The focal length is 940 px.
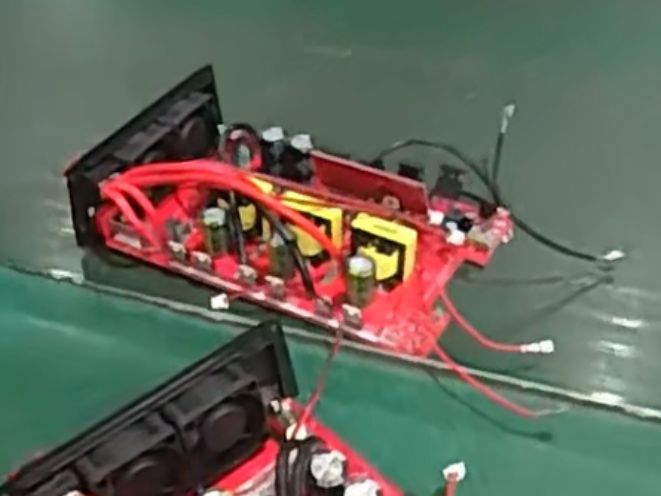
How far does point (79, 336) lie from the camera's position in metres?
0.48

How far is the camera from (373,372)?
0.46 metres

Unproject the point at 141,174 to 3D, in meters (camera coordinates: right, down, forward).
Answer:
(-0.104, -0.040, 0.517)

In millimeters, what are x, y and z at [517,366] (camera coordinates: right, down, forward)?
(95, 60, 478)

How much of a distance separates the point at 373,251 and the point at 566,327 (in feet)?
0.35

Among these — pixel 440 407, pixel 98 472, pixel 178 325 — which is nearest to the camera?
pixel 98 472

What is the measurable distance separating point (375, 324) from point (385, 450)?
3.34 inches

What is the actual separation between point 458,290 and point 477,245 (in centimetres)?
3.5

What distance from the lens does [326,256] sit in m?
0.52

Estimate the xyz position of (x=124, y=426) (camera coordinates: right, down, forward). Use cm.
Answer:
(-8.2, 7.1, 36.6)

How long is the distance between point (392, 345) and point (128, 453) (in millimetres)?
167

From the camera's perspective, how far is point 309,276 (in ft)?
1.69

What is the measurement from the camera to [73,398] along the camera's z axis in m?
0.46

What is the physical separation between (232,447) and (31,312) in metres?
0.16

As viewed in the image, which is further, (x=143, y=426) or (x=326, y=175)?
(x=326, y=175)

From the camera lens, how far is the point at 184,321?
1.611 feet

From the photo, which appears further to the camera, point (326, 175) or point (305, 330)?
point (326, 175)

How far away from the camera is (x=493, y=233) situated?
1.765 ft

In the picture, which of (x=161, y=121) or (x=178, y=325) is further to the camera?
(x=161, y=121)

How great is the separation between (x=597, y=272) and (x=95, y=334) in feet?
0.90

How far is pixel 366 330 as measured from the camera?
48.5cm

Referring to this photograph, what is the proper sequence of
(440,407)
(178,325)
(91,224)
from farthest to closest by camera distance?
(91,224), (178,325), (440,407)

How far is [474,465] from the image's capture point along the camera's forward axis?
41.5 centimetres
